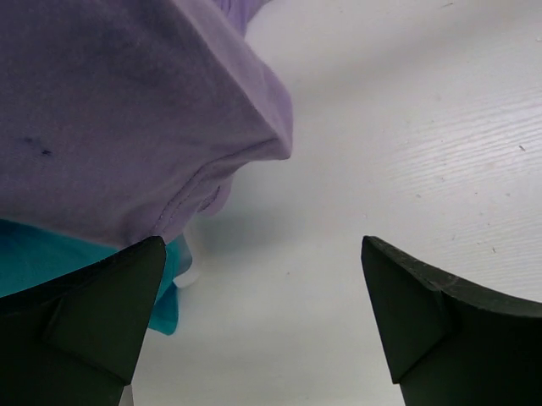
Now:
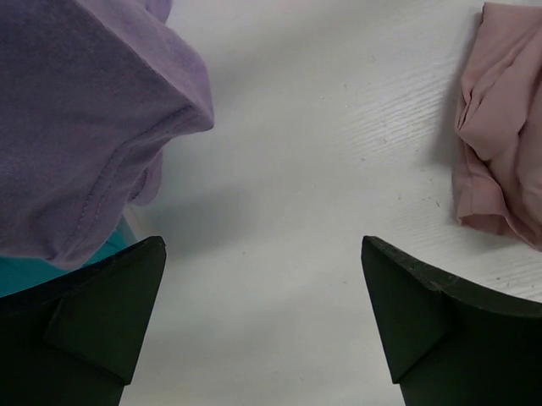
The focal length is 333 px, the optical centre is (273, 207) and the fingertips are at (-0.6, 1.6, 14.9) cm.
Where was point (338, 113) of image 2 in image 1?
[397, 148]
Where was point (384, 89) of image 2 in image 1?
[448, 128]
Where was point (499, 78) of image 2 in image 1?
out of view
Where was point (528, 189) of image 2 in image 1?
out of view
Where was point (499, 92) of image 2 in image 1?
out of view
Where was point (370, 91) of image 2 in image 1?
[432, 129]
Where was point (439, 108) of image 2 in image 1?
[504, 153]
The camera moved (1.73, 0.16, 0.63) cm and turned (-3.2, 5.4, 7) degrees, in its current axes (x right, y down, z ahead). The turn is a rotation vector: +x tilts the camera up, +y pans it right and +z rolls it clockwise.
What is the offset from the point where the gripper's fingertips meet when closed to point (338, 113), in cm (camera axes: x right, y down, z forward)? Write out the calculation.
Match in image 1: (397, 148)
Lens distortion: small
With the camera's turn undone = (397, 148) rotated by (3.2, -5.4, -7) degrees = (355, 118)
Parallax in x = 355 − 338 = 17 px
Pixels from centre = 355 − 273 = 82 px
Depth = (focal length × move right − pixels from centre × move ahead) ÷ parallax = (333 × 1.73 − 82 × 0.63) ÷ 17 = (576.09 − 51.66) ÷ 17 = 524.43 ÷ 17 = 30.8 cm
Right of the camera = (x − centre x) × depth ÷ focal length = (338 − 273) × 30.8 ÷ 333 = 6.0 cm
Down from the camera = (y − centre y) × depth ÷ focal length = (113 − 207) × 30.8 ÷ 333 = -8.7 cm
Offset = (right, down, depth) − fingertips = (6.0, -8.7, 30.8) − (-0.6, 1.6, 14.9) = (6.6, -10.3, 15.9) cm
Between the fingers? no
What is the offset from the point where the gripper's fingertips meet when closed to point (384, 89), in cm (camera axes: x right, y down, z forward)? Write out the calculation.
Match in image 1: (448, 128)
Lens distortion: small
With the camera's turn undone = (448, 128) rotated by (3.2, -5.4, -7) degrees = (401, 93)
Parallax in x = 401 − 384 = 17 px
Pixels from centre = 401 − 273 = 128 px
Depth = (focal length × move right − pixels from centre × move ahead) ÷ parallax = (333 × 1.73 − 128 × 0.63) ÷ 17 = (576.09 − 80.64) ÷ 17 = 495.45 ÷ 17 = 29.1 cm
Right of the camera ≈ 9.8 cm
Down from the camera ≈ -10.5 cm
Offset = (right, down, depth) − fingertips = (9.8, -10.5, 29.1) − (-0.6, 1.6, 14.9) = (10.4, -12.1, 14.2) cm
Between the fingers? no
